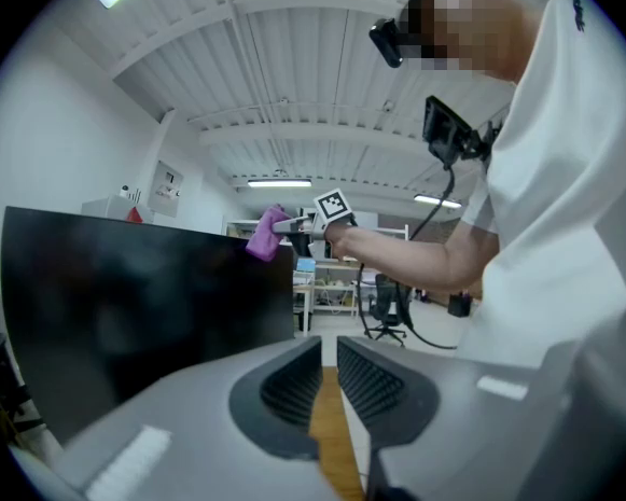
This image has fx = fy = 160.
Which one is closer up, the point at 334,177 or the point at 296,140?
the point at 296,140
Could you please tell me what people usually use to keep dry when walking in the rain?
An umbrella or a raincoat
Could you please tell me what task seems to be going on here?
Someone seems to be wiping a large black screen with a purple cloth held in a gripper.
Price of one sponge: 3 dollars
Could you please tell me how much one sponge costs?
One sponge costs 3 dollars.
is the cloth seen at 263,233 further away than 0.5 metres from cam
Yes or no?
no
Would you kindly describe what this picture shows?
A person in a white shirt reaches out with a gripper device that carries a square black-and-white marker, in a room with a ribbed white ceiling, shelves and an office chair, while dark gripper jaws fill the bottom of the view.
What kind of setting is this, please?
A bright, white-walled indoor workspace
